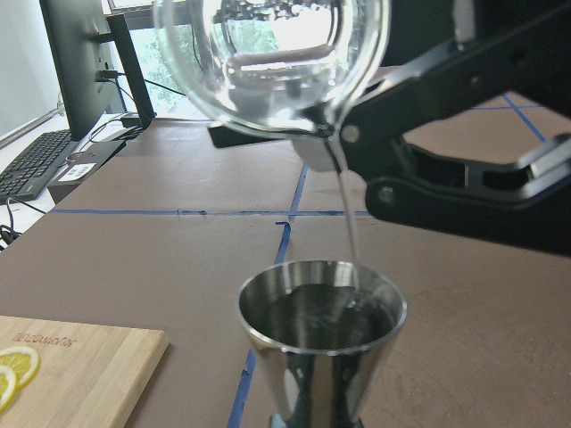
**whats closer to the camera the surface at (226, 220) or the surface at (451, 70)**
surface at (451, 70)

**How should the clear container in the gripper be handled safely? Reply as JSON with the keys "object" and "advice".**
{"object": "clear container", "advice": "Grip it firmly but gently, tilt it slowly, and avoid knocking it against anything, as it may be breakable."}

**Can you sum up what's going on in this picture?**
A black gripper tips a clear glass container so that a thin stream of liquid pours into a shiny metal cup on a brown table marked with blue tape.

**i need the depth for the surface at (73, 17)
I need it in inches. Digits only.**
32.8

**Work out whether the surface at (343, 351) or the surface at (285, 241) is the more distant one.**
surface at (285, 241)

**From this vantage point, how far off is the steel jigger at (321, 358), in inches? Digits only.**
5.2

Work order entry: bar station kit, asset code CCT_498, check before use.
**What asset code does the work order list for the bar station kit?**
The asset code listed for the bar station kit is CCT_498.

